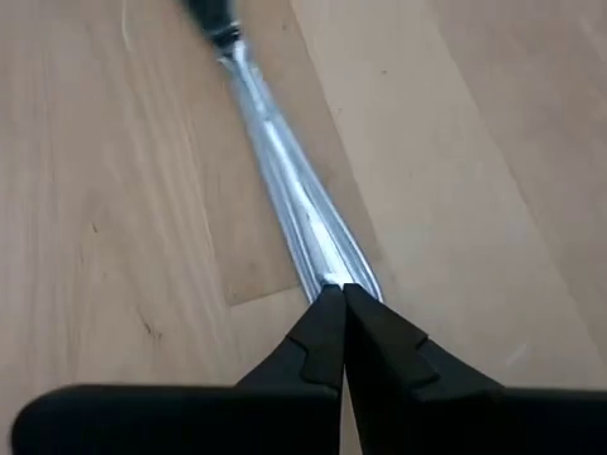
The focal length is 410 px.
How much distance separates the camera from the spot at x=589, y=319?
107 mm
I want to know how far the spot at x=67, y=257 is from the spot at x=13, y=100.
60 mm
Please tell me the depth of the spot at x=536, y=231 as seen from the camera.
115 mm
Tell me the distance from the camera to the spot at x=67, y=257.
117 mm
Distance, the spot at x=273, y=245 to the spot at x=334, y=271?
18 mm
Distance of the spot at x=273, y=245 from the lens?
115 mm
